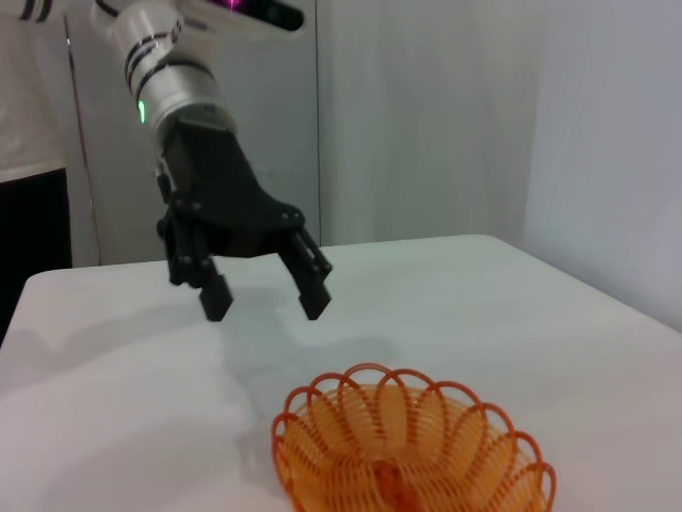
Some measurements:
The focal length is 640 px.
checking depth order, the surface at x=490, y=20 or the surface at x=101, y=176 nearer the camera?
the surface at x=490, y=20
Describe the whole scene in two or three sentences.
A white robot arm with a black gripper reaches down over a white table with rounded corners. In front is an orange woven basket with a looped rim and a reddish-orange item inside. Behind the table are pale grey and white panels, and part of a person in a white top and black bottoms is visible at the left edge.
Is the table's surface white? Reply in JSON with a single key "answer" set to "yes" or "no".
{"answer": "yes"}
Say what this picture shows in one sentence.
A robot arm with a black two-fingered gripper hangs over a white table, with an orange woven basket in the foreground.
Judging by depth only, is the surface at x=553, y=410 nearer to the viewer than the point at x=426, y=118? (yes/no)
yes
